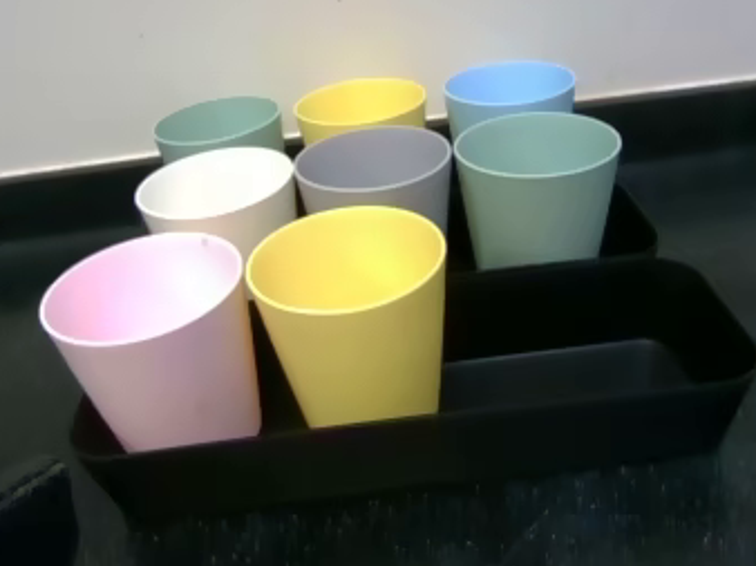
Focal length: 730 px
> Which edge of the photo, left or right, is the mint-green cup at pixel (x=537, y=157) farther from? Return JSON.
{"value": "left"}
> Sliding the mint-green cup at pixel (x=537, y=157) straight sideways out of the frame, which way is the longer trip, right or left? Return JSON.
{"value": "left"}
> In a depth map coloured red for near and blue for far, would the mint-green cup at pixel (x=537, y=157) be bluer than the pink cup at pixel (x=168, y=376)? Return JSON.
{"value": "yes"}
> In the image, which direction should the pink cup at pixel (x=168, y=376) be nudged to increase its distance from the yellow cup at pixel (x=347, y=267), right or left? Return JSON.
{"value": "left"}
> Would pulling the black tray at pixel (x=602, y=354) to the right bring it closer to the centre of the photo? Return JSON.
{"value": "no"}
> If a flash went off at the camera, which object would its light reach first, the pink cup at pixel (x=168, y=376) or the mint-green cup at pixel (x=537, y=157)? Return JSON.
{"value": "the pink cup"}
